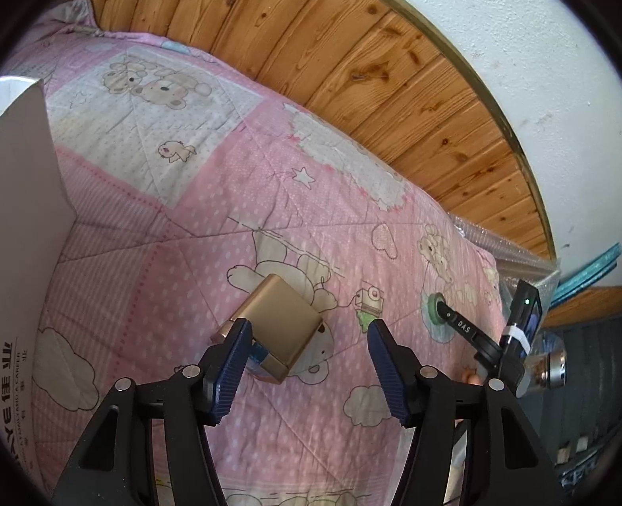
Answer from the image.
Q: Depth-wise, the quilt @ (216, 219) or the gold box @ (277, 324): which comes first? Format: JSON
A: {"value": "gold box"}
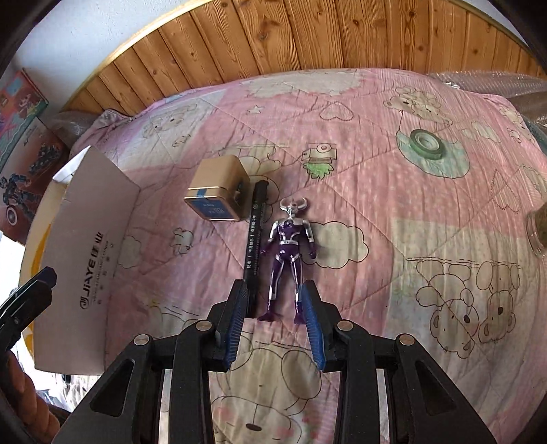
Q: Depth-wise, point (255, 110) or the quilted pink bedspread @ (393, 212): which comes first? Format: JSON
A: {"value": "quilted pink bedspread @ (393, 212)"}
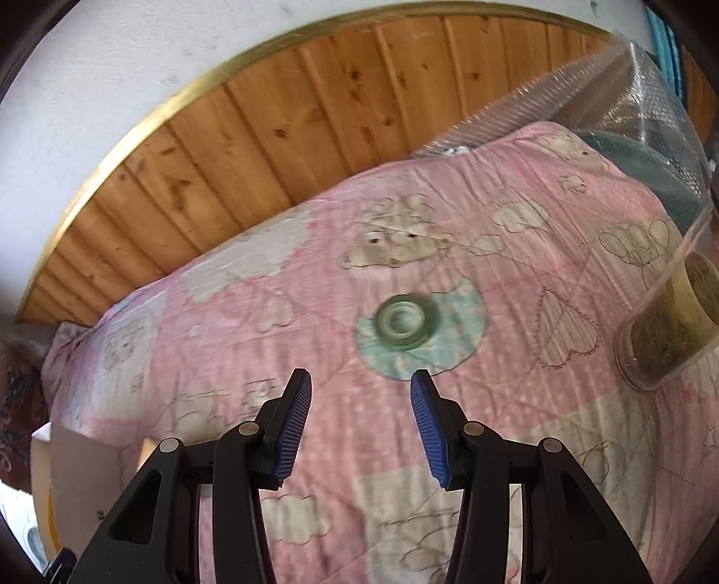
Q: Depth-wise, point (574, 337) or point (508, 284): which comes first? Format: JSON
A: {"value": "point (574, 337)"}
